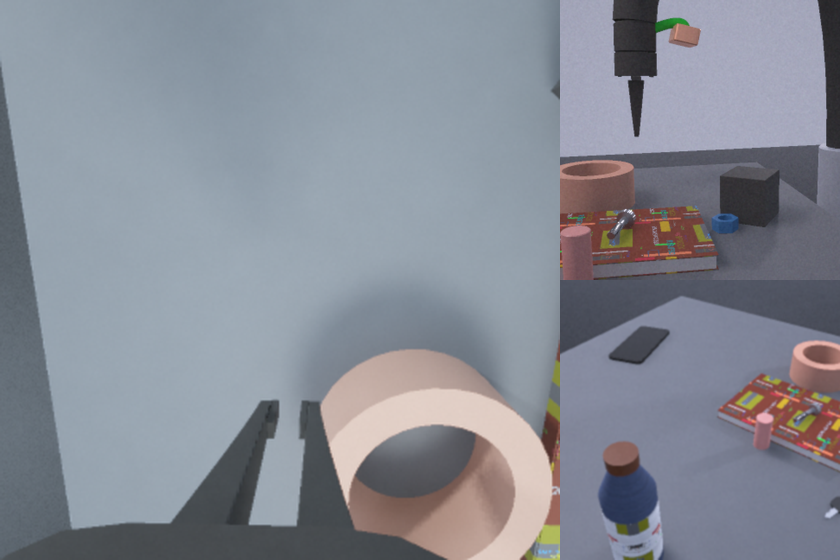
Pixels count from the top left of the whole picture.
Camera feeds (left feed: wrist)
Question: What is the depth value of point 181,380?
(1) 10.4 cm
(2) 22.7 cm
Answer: (2) 22.7 cm

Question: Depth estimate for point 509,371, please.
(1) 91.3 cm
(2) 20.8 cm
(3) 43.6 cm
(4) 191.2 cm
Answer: (2) 20.8 cm

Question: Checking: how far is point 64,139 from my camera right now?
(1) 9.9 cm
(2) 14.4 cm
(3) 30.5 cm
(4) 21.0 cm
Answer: (4) 21.0 cm

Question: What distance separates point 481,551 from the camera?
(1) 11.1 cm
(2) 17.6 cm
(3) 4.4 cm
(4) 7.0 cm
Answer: (2) 17.6 cm

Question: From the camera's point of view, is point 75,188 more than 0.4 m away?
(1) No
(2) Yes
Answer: (1) No

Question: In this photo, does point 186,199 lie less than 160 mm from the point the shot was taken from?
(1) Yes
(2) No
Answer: (2) No

